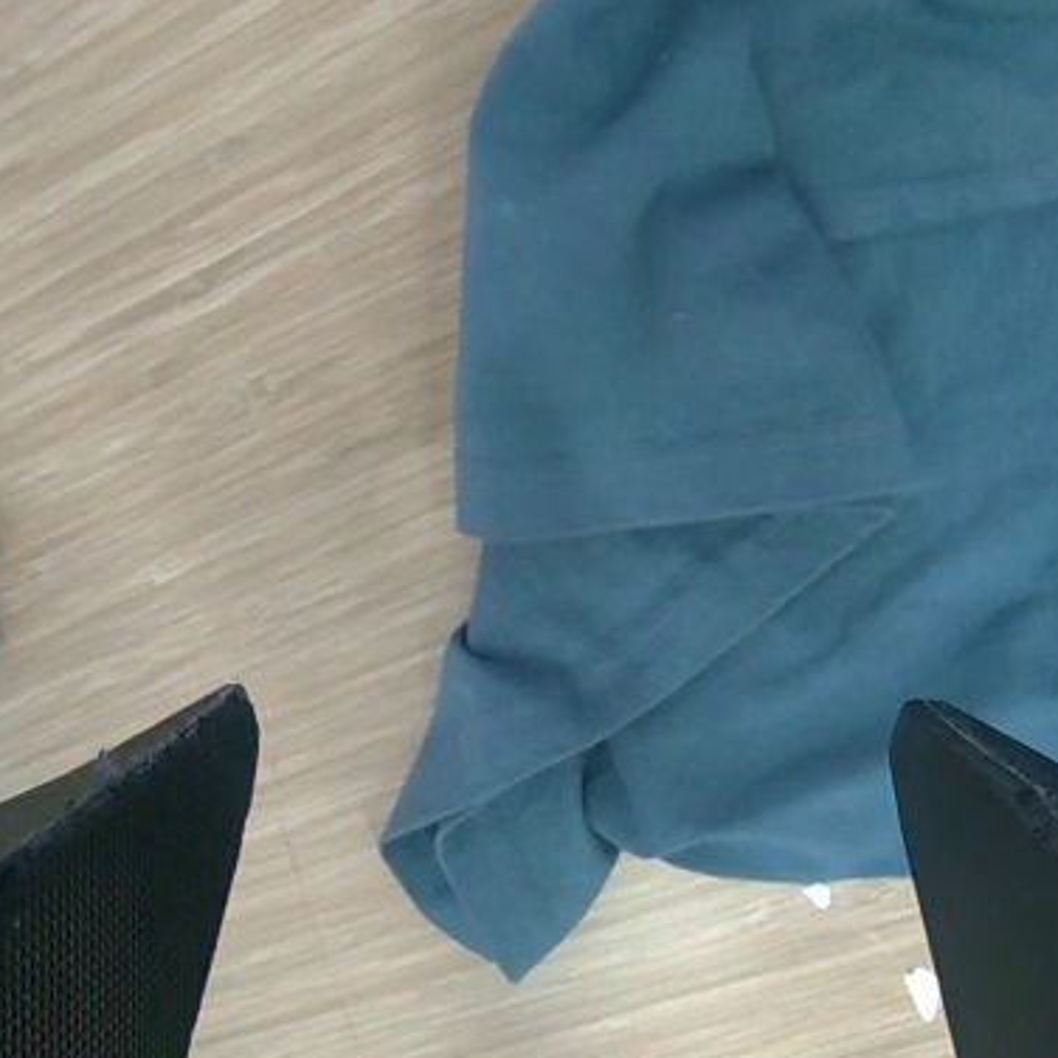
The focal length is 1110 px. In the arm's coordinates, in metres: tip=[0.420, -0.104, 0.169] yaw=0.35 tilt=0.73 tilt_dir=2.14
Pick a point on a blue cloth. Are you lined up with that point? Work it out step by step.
Blue cloth: pixel (983, 313)
Spot straight below the gripper: (698, 566)
Offset right in the image ≈ 0.069 m
Offset up in the image ≈ 0.064 m
Image right, in the arm's axes = (cos(yaw), sin(yaw)) = (cos(0.35), sin(0.35)) = (0.939, 0.343)
Image up, in the arm's axes = (-sin(yaw), cos(yaw)) = (-0.343, 0.939)
Move = offset right × image right + offset up × image up = 0.069 × (0.939, 0.343) + 0.064 × (-0.343, 0.939) = (0.043, 0.084) m
New position = tip + move = (0.420, -0.104) + (0.043, 0.084) = (0.463, -0.020) m
Distance to move = √(0.043² + 0.084²) = 0.094 m
Lined up (within 0.02 m)? 0.094 ≥ 0.02, so no
